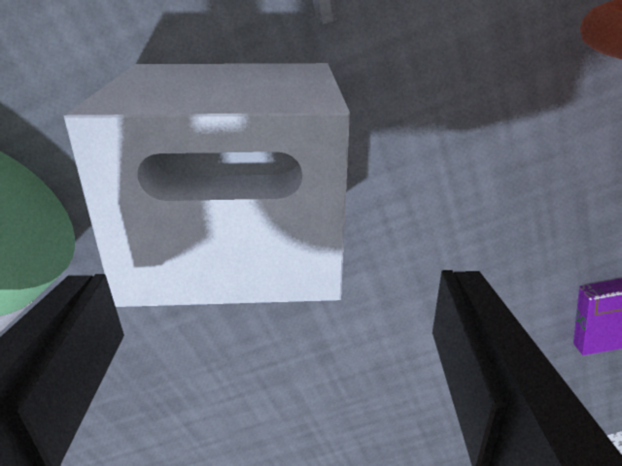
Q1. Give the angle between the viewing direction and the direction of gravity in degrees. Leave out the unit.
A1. 30

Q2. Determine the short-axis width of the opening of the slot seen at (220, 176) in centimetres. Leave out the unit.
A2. 1.2

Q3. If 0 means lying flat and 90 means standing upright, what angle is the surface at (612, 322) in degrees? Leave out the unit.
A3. 0

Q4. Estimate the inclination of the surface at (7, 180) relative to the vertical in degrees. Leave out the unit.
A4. 0

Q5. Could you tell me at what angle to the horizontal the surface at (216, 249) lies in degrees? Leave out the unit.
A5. 0

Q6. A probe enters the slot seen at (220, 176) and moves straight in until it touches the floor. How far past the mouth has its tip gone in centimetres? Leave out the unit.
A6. 1.5

